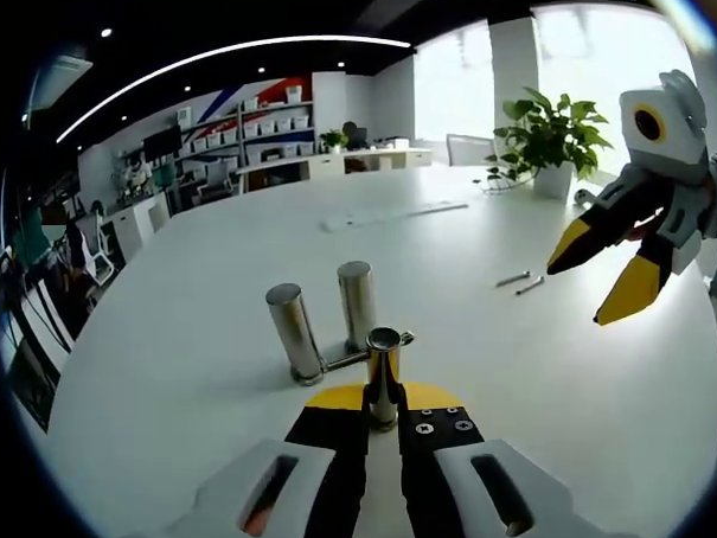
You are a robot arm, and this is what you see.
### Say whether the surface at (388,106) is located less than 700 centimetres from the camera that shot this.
yes

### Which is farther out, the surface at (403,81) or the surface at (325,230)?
the surface at (403,81)

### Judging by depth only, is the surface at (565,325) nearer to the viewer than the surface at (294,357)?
no

